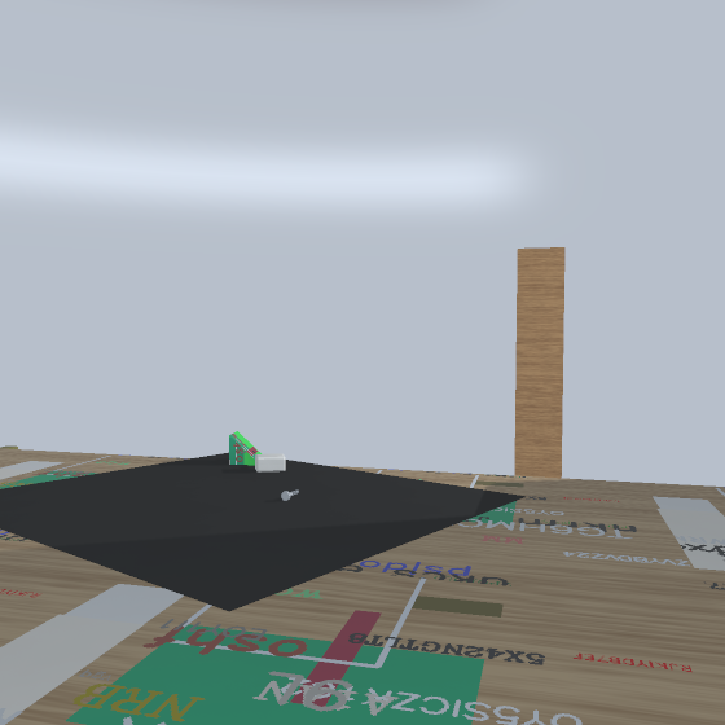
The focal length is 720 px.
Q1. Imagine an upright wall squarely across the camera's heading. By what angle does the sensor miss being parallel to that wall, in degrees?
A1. 2 degrees

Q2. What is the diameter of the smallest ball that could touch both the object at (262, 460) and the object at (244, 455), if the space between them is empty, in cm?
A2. 0.9 cm

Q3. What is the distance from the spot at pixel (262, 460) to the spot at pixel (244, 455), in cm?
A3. 5.9 cm

